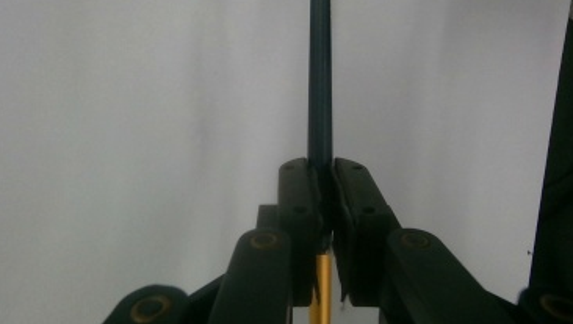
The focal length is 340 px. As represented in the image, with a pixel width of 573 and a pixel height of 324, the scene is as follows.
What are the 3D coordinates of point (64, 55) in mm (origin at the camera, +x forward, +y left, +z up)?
(155, 101, 49)

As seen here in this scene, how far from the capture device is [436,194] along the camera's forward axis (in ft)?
0.562

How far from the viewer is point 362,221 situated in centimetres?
7.5

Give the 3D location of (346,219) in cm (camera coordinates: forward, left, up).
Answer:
(8.0, -1.4, -1.4)

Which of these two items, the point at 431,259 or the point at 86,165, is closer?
the point at 431,259

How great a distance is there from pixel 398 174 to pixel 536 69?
4.02 inches

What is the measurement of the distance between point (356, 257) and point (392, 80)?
0.405 feet

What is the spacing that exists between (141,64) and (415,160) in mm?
141

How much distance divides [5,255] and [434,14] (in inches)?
9.22

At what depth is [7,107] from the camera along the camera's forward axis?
5.90 inches

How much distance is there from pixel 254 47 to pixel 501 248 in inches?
6.40

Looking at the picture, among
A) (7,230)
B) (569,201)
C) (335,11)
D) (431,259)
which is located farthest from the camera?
(569,201)

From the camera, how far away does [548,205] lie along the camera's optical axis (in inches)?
11.06

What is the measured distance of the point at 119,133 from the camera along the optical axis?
0.154 m

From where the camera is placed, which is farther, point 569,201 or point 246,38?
point 569,201

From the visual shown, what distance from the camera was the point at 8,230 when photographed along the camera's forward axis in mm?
145

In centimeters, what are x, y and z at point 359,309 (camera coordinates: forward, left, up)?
(16.0, -3.5, -7.0)

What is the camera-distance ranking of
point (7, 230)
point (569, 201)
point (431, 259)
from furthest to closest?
point (569, 201), point (7, 230), point (431, 259)

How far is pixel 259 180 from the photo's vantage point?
160 mm

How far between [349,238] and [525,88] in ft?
0.558

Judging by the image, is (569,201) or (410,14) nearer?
(410,14)

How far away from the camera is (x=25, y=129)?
150 mm

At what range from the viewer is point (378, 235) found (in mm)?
74
